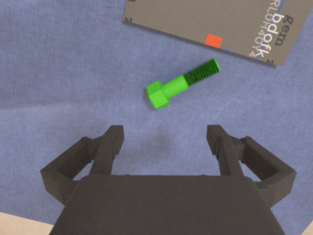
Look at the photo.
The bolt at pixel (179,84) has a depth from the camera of 245 millimeters.
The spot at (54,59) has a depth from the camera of 266 millimeters.
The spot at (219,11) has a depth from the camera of 225 millimeters.
